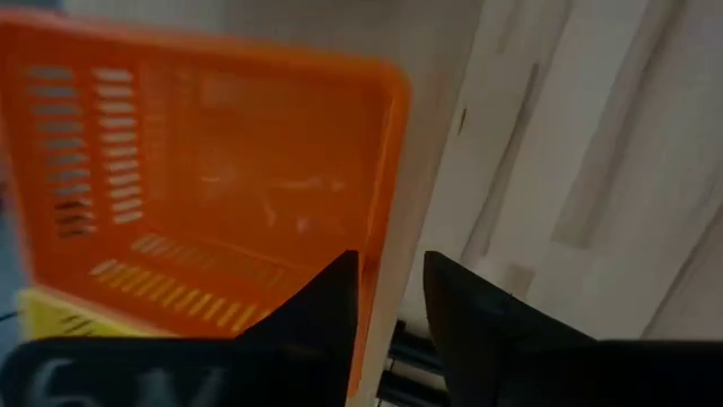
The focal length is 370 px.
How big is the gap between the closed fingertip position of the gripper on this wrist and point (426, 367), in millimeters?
277

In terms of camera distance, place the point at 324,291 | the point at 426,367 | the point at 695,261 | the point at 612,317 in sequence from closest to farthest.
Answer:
the point at 324,291, the point at 695,261, the point at 612,317, the point at 426,367

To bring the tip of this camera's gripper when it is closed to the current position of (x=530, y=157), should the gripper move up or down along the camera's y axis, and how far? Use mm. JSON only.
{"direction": "up", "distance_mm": 56}

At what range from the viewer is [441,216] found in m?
0.311

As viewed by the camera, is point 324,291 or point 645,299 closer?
point 324,291

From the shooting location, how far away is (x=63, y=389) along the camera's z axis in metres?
0.034

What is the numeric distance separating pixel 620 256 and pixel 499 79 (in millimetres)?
165

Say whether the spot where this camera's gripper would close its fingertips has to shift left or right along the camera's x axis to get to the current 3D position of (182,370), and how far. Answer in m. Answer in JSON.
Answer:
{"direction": "left", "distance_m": 0.027}

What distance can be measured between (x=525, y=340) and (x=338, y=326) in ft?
0.104

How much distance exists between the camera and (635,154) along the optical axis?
25.6cm

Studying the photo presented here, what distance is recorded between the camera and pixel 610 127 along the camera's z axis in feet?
0.835

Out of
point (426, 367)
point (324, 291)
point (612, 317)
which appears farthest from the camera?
point (426, 367)

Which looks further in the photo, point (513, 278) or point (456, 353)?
point (513, 278)

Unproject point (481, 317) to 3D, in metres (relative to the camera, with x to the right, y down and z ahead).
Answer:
(0.022, 0.021, 0.069)

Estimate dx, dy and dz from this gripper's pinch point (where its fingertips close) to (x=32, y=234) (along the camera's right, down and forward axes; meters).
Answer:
(-0.156, -0.007, 0.049)

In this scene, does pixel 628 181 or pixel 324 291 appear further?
pixel 628 181

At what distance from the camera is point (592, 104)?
0.253 m

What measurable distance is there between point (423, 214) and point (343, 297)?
9.70 inches

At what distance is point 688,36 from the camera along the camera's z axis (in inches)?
8.95

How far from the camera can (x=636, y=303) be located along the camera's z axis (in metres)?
0.288

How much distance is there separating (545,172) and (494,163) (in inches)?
1.48

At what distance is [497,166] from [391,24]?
0.135m

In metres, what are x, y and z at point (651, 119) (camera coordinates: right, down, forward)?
(0.196, -0.060, 0.246)

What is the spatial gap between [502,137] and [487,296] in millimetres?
228

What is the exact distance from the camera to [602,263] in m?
0.286

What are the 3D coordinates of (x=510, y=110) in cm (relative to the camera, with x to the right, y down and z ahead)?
(10.8, -7.1, 26.9)

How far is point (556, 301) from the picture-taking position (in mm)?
306
